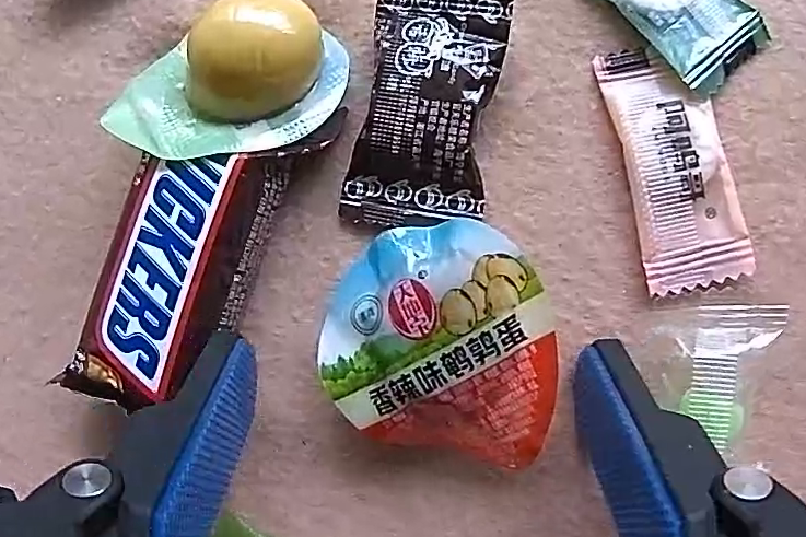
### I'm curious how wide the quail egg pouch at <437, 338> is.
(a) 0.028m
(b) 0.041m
(b) 0.041m

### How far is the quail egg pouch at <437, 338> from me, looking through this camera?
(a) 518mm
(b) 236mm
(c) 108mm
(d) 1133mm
(c) 108mm

